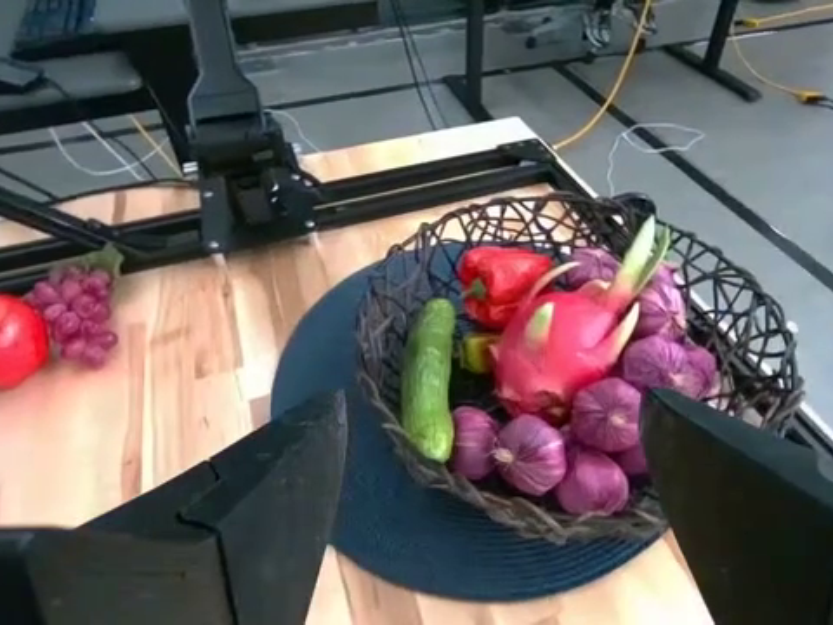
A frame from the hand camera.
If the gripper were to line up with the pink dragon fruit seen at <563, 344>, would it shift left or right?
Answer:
Right
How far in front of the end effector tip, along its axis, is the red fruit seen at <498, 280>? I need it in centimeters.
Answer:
~34.5 centimetres
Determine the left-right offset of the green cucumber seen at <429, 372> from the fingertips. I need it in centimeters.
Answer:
Left 2.4 centimetres
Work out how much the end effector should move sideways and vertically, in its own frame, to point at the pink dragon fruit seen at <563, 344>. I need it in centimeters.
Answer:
Right 6.7 centimetres, down 10.2 centimetres
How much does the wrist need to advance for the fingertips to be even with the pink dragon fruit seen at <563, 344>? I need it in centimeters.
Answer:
~25.9 centimetres
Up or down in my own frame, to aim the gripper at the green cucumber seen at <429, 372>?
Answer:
Down
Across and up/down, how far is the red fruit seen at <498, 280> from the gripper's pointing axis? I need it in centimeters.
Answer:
Right 3.0 centimetres, down 8.2 centimetres
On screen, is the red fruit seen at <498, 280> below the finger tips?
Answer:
No
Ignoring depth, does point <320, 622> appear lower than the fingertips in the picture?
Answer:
Yes
